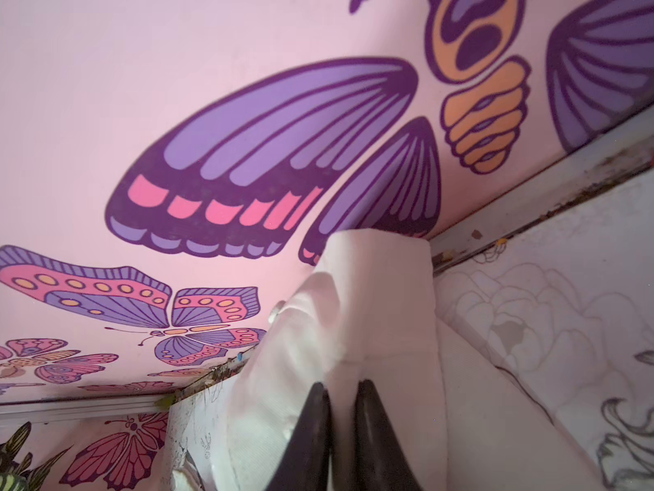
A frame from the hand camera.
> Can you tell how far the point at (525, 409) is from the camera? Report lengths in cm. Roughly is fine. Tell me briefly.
11 centimetres, roughly.
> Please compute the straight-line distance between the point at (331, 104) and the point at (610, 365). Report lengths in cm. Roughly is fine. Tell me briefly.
Straight line: 13 centimetres.
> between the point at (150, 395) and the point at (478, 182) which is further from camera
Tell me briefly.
My answer is the point at (150, 395).
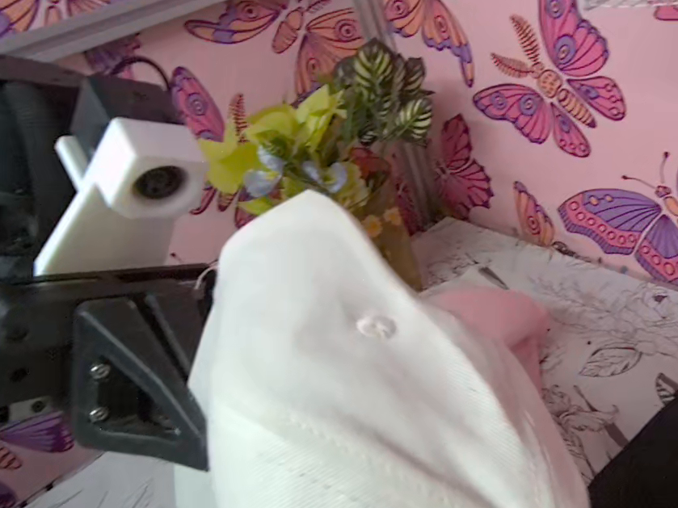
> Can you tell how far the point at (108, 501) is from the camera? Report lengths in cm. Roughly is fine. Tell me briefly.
66 centimetres, roughly.
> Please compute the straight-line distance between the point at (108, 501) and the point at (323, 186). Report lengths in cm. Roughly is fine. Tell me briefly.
Straight line: 40 centimetres.
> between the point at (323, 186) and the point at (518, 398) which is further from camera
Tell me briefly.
My answer is the point at (323, 186).
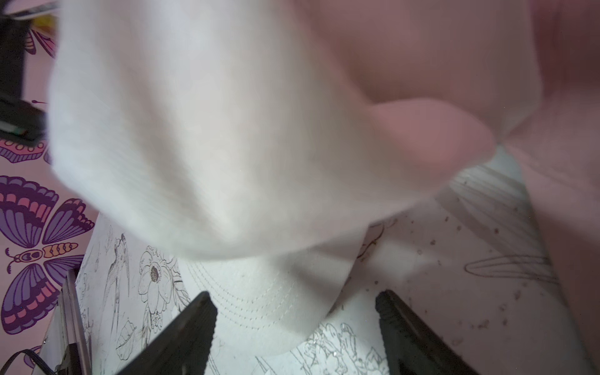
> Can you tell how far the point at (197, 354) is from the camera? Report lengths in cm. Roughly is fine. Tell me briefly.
8 centimetres, roughly.
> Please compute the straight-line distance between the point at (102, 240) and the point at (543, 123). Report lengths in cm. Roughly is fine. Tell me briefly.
Straight line: 58 centimetres.
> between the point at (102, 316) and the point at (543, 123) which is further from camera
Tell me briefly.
My answer is the point at (102, 316).
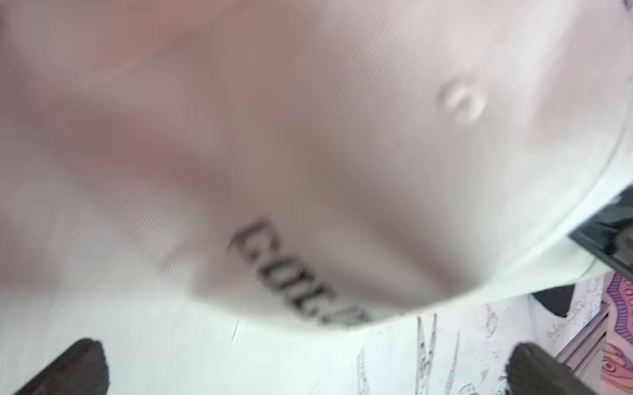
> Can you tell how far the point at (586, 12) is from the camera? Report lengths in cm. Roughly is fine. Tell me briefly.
9 centimetres, roughly.
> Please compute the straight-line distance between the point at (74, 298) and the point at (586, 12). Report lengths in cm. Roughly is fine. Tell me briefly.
Straight line: 16 centimetres.
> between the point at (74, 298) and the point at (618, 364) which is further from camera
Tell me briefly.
My answer is the point at (618, 364).
